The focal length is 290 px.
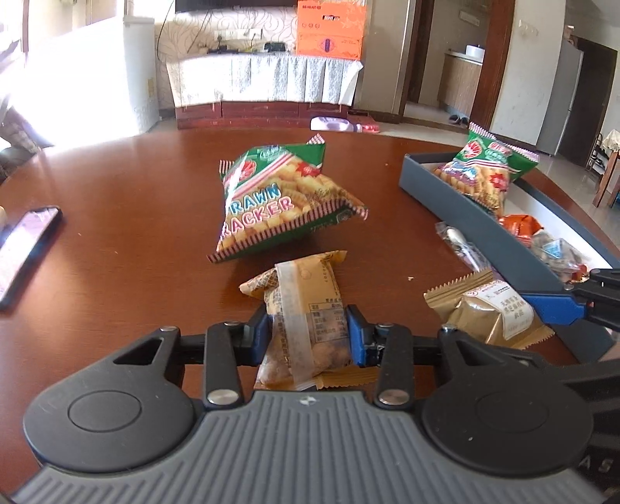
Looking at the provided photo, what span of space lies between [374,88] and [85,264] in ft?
7.683

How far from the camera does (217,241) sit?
0.243 metres

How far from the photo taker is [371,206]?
30.5 cm

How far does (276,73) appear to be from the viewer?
5.142ft

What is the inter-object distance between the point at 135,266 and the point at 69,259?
84 millimetres

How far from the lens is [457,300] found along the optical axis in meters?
0.140

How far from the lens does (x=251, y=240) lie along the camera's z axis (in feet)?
0.650

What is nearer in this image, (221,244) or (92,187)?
(221,244)

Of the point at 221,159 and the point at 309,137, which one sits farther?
the point at 309,137

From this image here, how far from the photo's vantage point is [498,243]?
22.3 cm

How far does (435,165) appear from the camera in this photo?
345 mm

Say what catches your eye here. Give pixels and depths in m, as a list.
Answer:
- grey tray [465,216]: 0.258 m
- green prawn cracker bag [279,202]: 0.203 m
- tan snack packet [302,313]: 0.128 m

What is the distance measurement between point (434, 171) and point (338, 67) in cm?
156.8

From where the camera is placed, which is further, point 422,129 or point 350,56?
point 422,129

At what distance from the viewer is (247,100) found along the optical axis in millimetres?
1685

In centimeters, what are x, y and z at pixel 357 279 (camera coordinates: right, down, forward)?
(3.8, 2.9, 22.2)

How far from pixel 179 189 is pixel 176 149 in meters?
0.136

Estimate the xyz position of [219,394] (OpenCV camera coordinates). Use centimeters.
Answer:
(-2.2, 3.7, 6.1)
